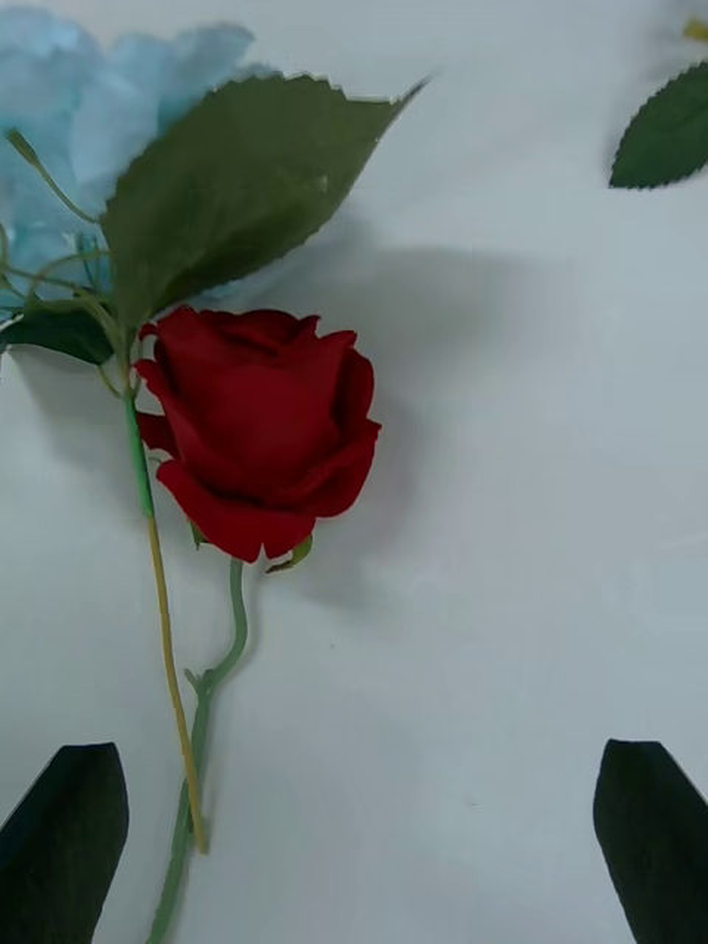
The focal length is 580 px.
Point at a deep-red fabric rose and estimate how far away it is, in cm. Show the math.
Pixel: (254, 431)
Endpoints: (252, 312), (266, 552)
Apparent size = √((266 − 252)² + (552 − 312)²) = 240 px
Physical size ≈ 7.9 cm
Depth = focal length × physical size ÷ apparent size = 580 × 7.9 ÷ 240 = 19.1 cm
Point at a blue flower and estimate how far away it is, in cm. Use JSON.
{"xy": [84, 115], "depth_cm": 15.0}
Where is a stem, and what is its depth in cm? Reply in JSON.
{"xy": [207, 686], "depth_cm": 23.4}
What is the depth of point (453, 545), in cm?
20.7
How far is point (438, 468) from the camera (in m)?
0.212
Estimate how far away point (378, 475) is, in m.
0.219
